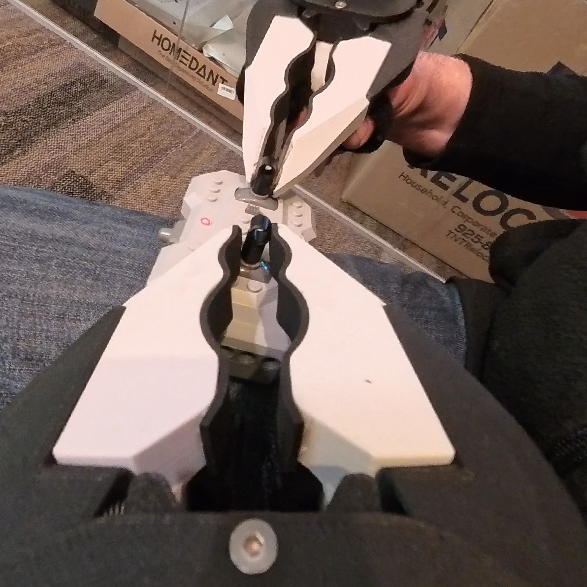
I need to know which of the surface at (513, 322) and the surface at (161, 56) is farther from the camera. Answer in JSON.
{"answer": "surface at (161, 56)"}
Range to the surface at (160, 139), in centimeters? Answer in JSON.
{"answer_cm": 119}
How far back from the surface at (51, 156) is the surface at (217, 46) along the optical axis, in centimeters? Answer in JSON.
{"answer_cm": 24}
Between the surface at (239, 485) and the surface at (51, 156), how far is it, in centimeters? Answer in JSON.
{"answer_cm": 112}
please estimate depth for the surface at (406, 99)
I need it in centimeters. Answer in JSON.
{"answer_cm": 25}
